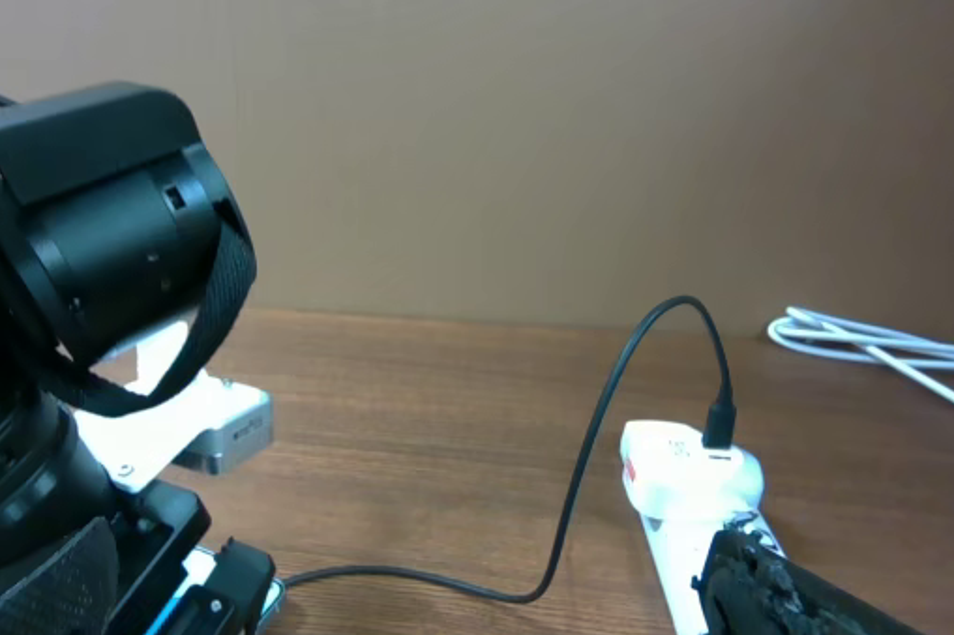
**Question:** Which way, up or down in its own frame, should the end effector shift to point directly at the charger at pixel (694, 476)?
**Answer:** down

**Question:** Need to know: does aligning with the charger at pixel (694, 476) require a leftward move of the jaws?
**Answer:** nope

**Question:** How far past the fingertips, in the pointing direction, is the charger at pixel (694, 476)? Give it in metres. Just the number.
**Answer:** 0.195

